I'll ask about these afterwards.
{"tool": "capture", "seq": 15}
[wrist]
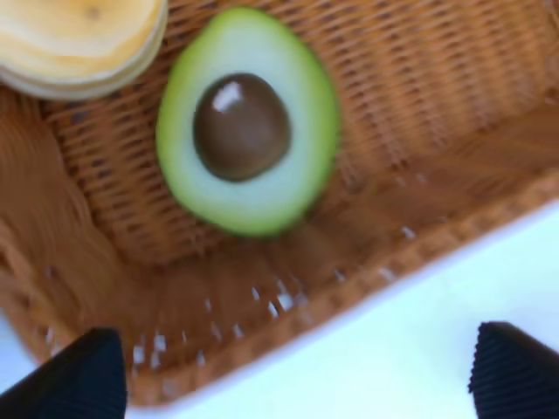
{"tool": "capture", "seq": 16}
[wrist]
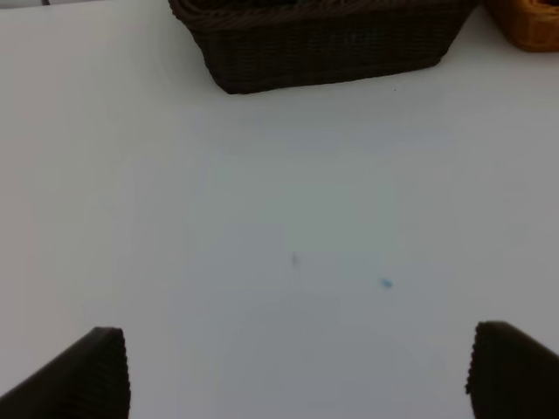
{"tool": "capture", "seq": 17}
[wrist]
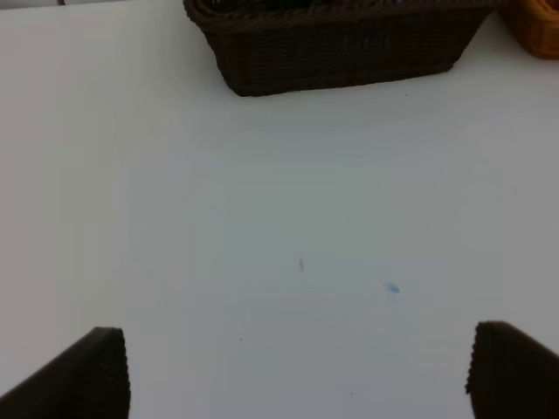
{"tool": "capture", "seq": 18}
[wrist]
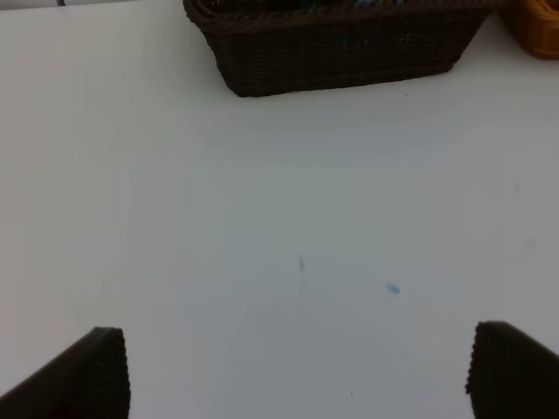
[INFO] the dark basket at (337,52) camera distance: 51.3 centimetres
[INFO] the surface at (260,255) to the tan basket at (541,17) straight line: 39.4 centimetres
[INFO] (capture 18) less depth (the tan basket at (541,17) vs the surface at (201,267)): the surface at (201,267)
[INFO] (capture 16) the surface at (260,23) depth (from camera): 46.4 centimetres
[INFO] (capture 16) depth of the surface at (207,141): 50.6 centimetres
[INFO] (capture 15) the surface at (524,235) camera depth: 29.9 centimetres
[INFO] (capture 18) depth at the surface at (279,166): 49.1 centimetres
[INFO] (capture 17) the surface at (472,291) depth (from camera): 40.6 centimetres
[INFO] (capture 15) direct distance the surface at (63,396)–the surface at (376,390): 20.5 centimetres
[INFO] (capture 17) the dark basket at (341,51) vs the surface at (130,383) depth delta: 15.3 centimetres
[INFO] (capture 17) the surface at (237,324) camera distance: 38.7 centimetres
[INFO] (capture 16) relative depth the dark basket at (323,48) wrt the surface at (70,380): 41.6 centimetres
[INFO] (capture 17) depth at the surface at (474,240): 43.7 centimetres
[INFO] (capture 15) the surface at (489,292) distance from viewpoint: 29.0 centimetres
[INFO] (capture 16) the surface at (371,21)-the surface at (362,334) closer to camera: the surface at (362,334)
